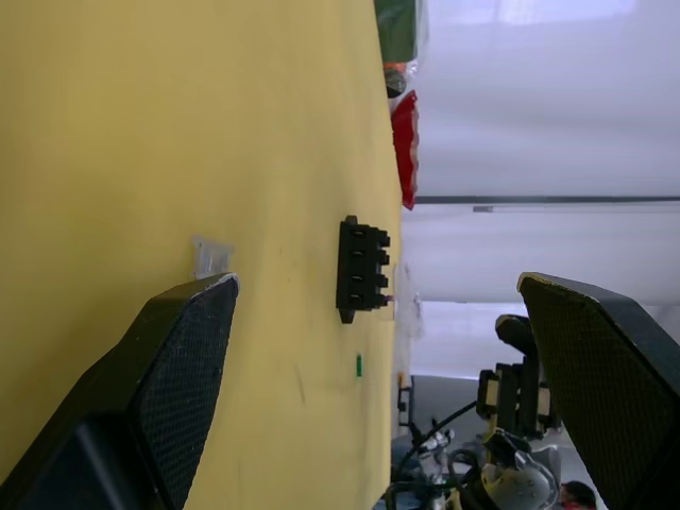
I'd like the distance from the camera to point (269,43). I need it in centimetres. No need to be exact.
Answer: 18 centimetres.
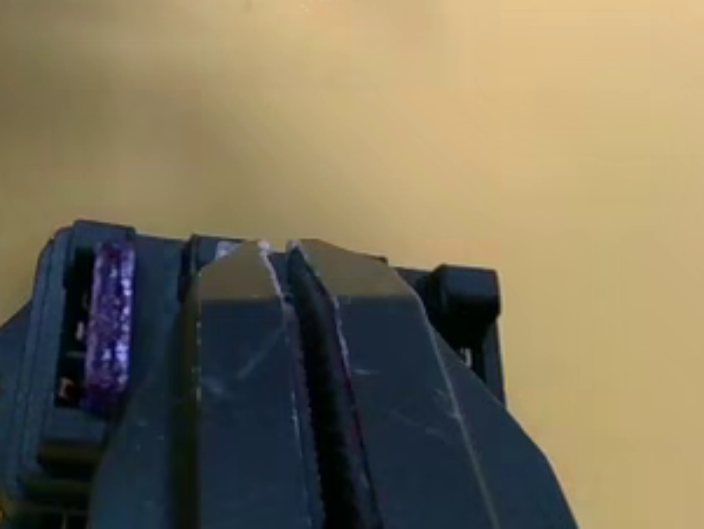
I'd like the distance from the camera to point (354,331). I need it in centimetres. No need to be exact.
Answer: 8 centimetres.
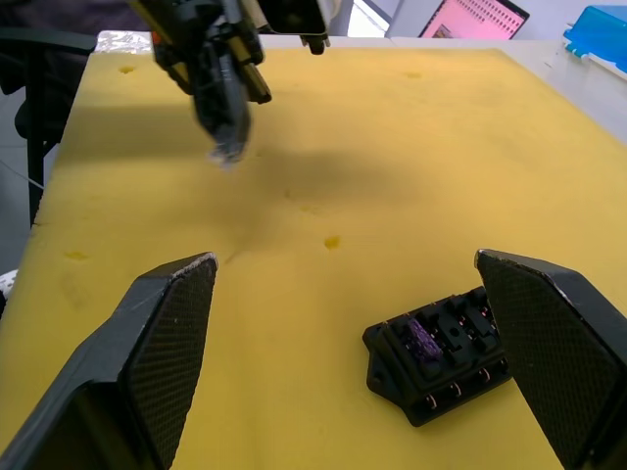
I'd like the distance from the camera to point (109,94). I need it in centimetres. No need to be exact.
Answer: 34 centimetres.
